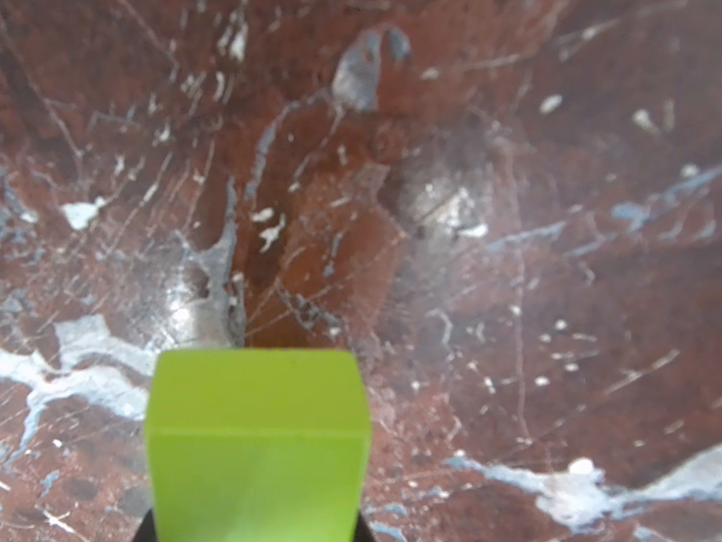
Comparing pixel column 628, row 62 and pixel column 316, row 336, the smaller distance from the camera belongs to pixel column 628, row 62.
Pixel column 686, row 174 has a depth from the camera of 9 cm.
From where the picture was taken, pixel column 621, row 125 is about 8 cm away.
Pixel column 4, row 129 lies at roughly 7 cm from the camera.
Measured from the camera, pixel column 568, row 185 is 9 cm away.
